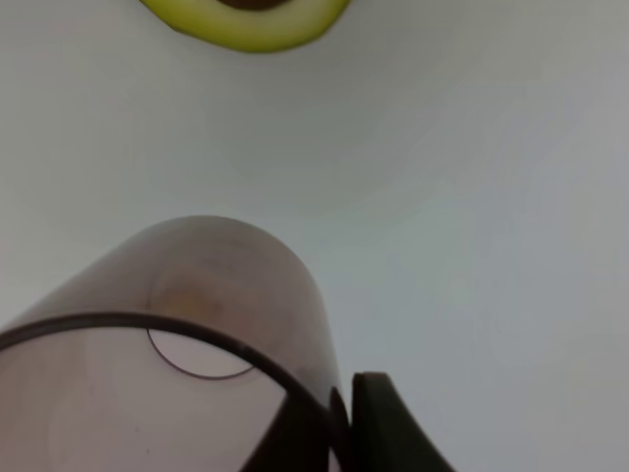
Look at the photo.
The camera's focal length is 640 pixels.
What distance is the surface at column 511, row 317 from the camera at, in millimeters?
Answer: approximately 267 mm
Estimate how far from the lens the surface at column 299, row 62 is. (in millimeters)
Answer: approximately 241 mm
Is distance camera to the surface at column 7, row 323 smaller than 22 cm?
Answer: no
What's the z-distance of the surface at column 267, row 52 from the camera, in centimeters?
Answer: approximately 22.8 cm
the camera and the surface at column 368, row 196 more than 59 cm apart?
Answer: no
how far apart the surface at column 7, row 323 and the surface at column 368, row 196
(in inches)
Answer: approximately 6.4 in
